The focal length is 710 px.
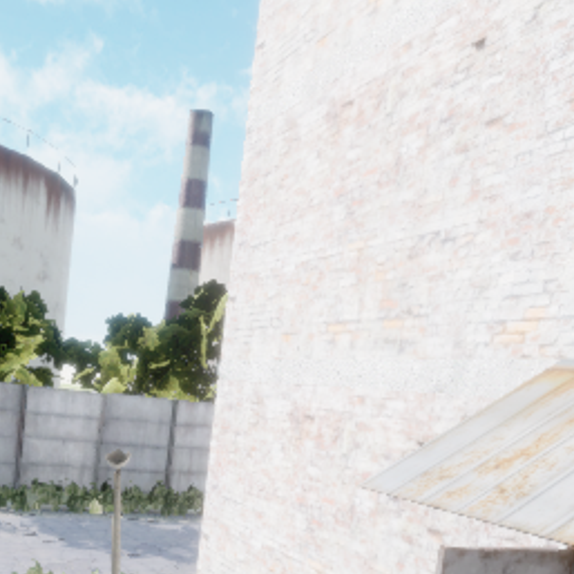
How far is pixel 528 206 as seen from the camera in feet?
20.5

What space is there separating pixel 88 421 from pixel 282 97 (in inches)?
701

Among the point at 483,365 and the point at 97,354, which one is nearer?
the point at 483,365

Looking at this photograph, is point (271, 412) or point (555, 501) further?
point (271, 412)

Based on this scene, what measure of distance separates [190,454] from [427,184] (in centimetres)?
2163

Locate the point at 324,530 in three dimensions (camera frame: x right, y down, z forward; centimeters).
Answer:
(43, 266, 760)

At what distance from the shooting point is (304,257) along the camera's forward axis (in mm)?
9036

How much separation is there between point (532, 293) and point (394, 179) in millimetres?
2284

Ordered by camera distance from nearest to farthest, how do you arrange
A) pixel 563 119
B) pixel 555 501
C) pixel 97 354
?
pixel 555 501
pixel 563 119
pixel 97 354

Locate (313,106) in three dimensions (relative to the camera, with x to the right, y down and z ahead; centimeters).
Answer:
(25, -205, 951)

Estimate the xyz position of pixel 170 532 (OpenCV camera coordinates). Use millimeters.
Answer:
(-3292, 7059, 19498)

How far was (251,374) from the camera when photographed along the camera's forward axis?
9691mm

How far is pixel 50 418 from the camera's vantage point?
79.7ft

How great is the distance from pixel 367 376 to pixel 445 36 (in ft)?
10.4

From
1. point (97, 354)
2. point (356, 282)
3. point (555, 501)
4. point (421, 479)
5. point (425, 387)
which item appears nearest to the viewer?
point (555, 501)

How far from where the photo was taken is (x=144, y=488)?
26.0 metres

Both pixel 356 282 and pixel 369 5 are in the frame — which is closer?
pixel 356 282

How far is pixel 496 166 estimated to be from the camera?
6.65 m

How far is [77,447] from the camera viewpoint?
2472 cm

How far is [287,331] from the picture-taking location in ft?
29.8

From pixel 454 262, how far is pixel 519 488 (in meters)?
3.15

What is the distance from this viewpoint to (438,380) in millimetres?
6649

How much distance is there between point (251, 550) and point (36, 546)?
932 centimetres
